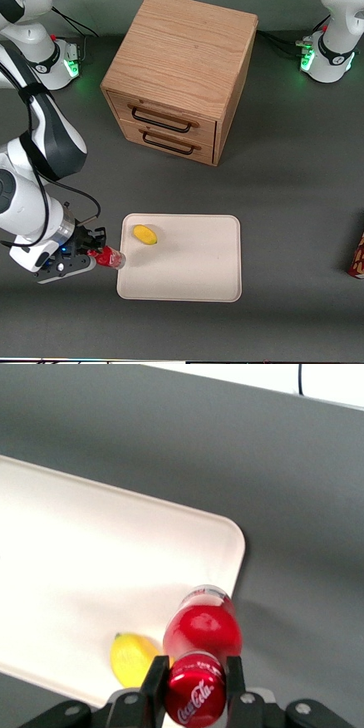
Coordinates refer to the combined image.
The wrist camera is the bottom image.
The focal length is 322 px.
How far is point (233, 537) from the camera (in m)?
0.384
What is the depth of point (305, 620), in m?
0.376
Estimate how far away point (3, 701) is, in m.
0.414
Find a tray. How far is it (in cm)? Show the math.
Location: (51, 563)
Edge pixels: (55, 691), (111, 487)
Size in pixels = √((111 - 55)² + (691 - 487)²) = 212 px
Actual size ≈ 27.0 cm
Depth = focal length · actual size / size in pixels = 322 · 27.0 / 212 = 41.0 cm
